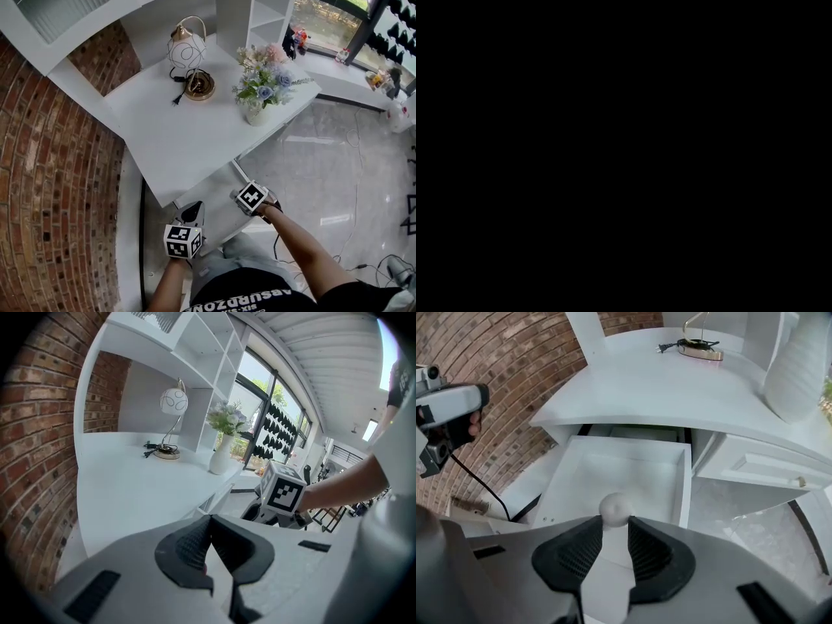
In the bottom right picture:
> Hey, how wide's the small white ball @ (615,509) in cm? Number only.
3.3
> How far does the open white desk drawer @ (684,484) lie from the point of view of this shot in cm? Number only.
19.9
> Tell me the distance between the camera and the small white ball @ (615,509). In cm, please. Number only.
11.1
